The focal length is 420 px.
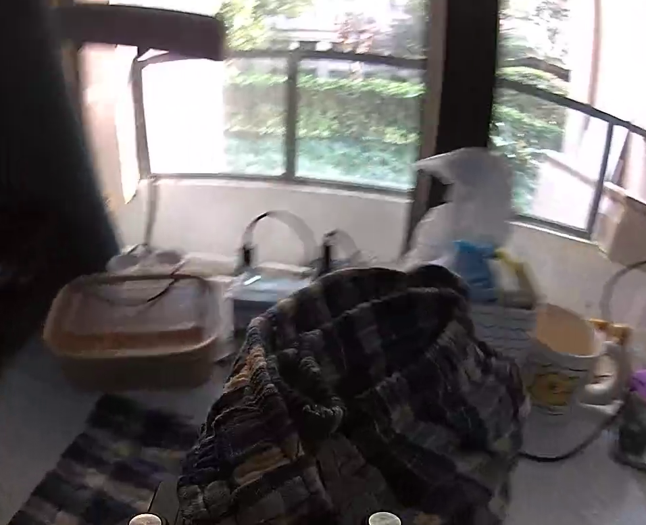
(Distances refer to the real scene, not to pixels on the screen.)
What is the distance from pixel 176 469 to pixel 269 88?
5.757 feet

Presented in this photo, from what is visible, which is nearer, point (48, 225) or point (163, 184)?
point (48, 225)

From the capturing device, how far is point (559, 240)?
1.780 m

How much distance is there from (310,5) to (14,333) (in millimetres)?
1676

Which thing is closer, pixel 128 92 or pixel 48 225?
pixel 48 225

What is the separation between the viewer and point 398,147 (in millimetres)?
1818

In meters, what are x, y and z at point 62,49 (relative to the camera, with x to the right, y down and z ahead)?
(-0.217, -0.204, 0.281)

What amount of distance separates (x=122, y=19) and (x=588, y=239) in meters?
2.177

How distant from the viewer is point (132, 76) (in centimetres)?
170.8

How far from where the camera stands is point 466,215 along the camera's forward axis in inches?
14.05

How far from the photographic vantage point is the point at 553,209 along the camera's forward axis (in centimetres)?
184.2

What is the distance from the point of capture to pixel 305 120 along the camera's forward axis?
5.891 feet

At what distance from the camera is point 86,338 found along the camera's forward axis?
298 mm

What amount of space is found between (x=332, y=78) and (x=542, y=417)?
5.497 feet

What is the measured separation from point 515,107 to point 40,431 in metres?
1.992

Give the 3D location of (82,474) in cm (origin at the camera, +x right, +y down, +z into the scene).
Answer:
(-16.7, 14.4, 22.6)

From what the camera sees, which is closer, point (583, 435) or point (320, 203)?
point (583, 435)

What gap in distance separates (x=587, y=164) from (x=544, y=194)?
0.297m

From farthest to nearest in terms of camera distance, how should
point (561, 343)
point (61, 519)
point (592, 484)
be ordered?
point (561, 343), point (592, 484), point (61, 519)

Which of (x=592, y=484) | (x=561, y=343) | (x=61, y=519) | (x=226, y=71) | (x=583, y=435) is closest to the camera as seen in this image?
(x=61, y=519)

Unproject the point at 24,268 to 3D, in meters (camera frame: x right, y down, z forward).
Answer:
(-0.273, -0.006, 0.312)

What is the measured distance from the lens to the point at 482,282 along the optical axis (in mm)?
283

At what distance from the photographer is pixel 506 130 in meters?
1.719
